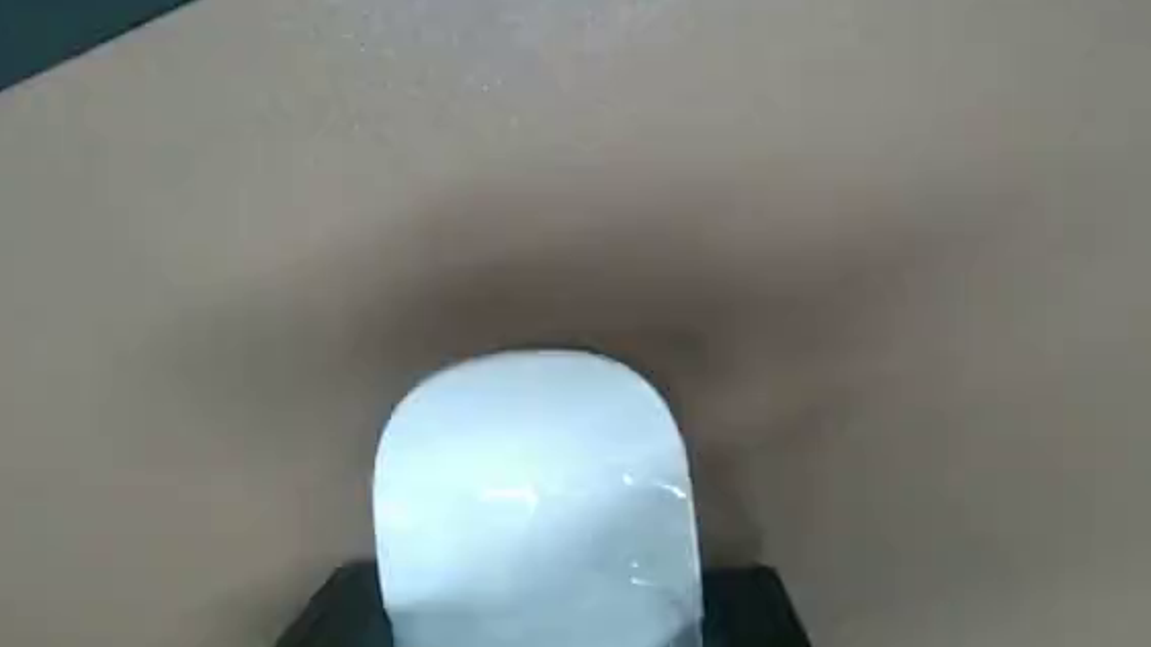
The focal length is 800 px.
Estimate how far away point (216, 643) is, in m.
0.17
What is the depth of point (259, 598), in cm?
16.5
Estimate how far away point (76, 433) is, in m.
0.16
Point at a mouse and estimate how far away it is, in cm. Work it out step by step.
Position in the image: (533, 506)
Edge pixels: (383, 600), (698, 584)
Size in the image = sqrt((698 - 383)**2 + (600 - 584)**2) = 315 px
True size ~ 5.3 cm
Depth = focal length * true size / size in the image = 800 * 5.3 / 315 = 13.5 cm
